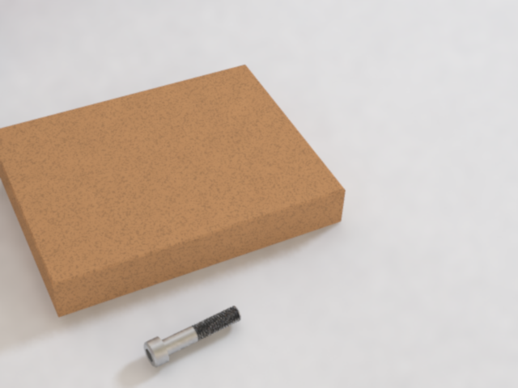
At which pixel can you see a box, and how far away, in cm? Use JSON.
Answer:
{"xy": [161, 185], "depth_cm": 45.5}

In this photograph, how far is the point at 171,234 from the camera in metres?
0.43

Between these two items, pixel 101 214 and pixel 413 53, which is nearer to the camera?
pixel 101 214

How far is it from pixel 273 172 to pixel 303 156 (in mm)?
21

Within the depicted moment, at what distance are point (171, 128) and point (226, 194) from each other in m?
0.06

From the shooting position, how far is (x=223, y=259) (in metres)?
0.45

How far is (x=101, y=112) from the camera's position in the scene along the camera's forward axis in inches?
19.46

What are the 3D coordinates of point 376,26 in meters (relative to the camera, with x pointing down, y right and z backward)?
(-0.113, 0.079, -0.609)

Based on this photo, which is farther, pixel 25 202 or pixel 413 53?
pixel 413 53

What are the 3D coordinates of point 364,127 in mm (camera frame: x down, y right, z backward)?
(-39, 62, -532)

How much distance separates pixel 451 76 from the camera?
0.57m

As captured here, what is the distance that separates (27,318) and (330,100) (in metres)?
0.23

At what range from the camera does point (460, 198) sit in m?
0.49

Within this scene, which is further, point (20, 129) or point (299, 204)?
point (20, 129)

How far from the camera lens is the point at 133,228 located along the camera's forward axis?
432mm

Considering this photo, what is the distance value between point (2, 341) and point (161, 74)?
0.21 meters

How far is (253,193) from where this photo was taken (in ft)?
1.49

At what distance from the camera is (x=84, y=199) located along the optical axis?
0.45 m
